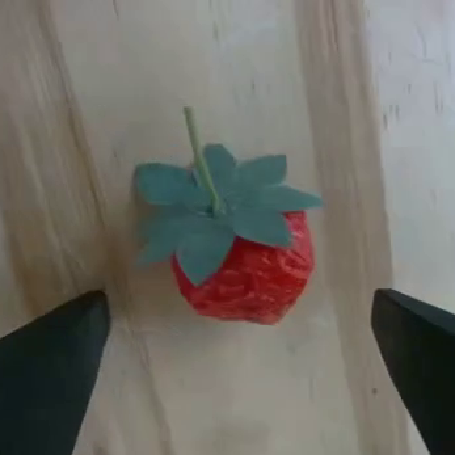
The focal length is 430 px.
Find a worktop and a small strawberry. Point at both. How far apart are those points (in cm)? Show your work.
Worktop: pixel (449, 158), depth ≈ 11.4 cm
Small strawberry: pixel (239, 256), depth ≈ 9.3 cm
Gap in the image plane ≈ 6.3 cm
Depth gap = 11.4 - 9.3 = 2.1 cm
Total distance = sqrt(gap in the image plane^2 + depth gap^2) = sqrt(6.3^2 + 2.1^2) = 6.6 cm
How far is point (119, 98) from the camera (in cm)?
9.6
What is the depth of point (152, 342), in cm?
10.8
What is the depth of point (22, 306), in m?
0.100
